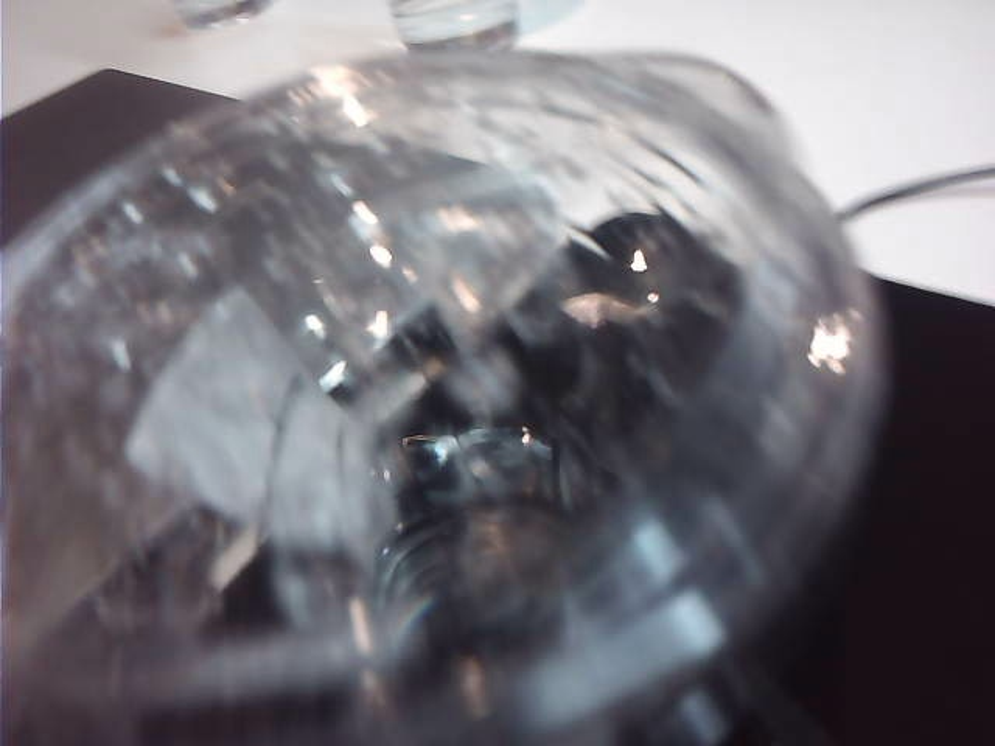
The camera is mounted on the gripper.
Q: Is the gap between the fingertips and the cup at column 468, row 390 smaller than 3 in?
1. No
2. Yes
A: 1
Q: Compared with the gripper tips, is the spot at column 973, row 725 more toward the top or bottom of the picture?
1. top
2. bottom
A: 2
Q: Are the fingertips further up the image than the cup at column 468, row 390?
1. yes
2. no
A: 2
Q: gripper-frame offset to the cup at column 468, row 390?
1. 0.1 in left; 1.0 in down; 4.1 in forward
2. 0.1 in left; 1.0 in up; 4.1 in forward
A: 1
